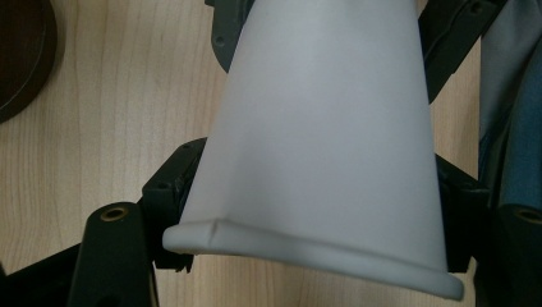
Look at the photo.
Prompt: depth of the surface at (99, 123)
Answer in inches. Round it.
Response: about 6 inches

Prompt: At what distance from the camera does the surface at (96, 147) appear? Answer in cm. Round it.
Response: about 15 centimeters

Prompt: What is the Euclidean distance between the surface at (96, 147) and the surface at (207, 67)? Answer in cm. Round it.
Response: about 8 centimeters

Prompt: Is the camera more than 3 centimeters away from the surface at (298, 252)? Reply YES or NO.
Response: YES

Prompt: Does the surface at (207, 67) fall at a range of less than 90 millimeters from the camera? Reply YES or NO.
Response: NO

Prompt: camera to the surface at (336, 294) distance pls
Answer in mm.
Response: about 166 millimeters

